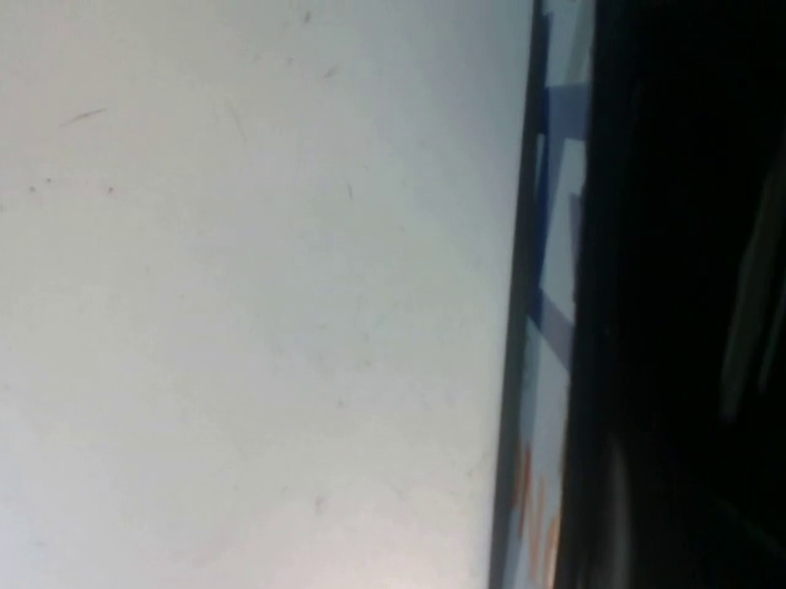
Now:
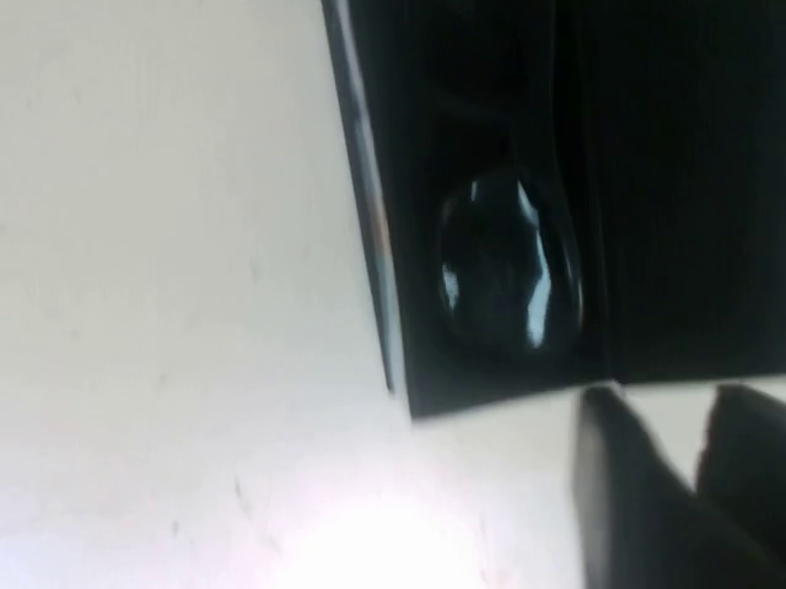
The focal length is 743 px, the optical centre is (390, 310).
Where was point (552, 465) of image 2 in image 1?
out of view
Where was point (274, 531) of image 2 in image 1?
out of view
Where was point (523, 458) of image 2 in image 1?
out of view
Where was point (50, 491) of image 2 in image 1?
out of view
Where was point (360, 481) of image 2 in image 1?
out of view
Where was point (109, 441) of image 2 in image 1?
out of view
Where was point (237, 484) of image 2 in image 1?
out of view
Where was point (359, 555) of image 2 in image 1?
out of view
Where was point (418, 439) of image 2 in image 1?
out of view
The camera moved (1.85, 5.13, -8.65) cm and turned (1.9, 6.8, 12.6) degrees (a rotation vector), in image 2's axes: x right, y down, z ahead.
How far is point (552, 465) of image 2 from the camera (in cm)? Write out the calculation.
Same point in image 1: out of view, so can't triangulate
Estimated depth ≈ 27.2 cm
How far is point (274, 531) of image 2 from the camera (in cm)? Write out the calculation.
Same point in image 1: out of view, so can't triangulate
Estimated depth ≈ 26.3 cm
